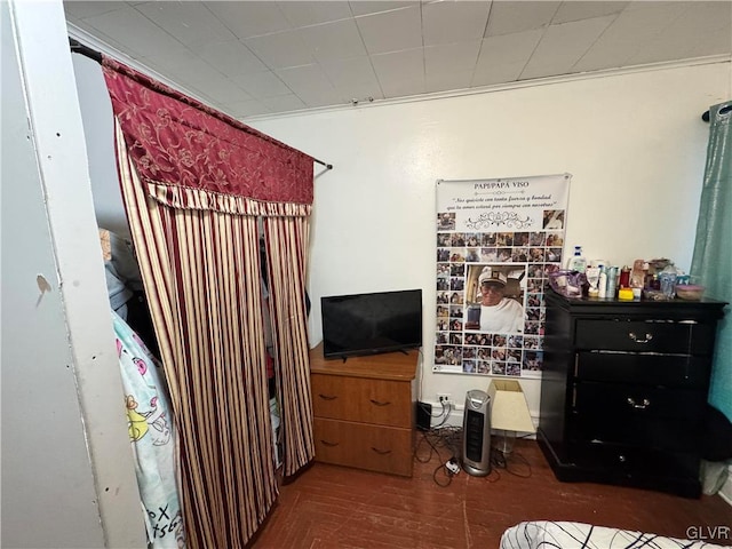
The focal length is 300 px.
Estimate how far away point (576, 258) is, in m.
1.91
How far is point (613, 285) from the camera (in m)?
1.69
